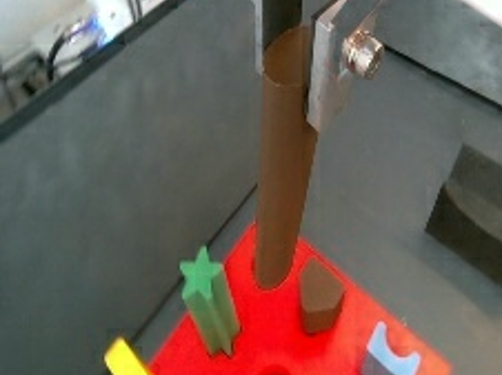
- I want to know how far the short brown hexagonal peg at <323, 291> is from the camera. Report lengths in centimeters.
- Somewhere near 31.5 cm.
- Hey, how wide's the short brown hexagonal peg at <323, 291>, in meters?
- Something like 0.038 m.
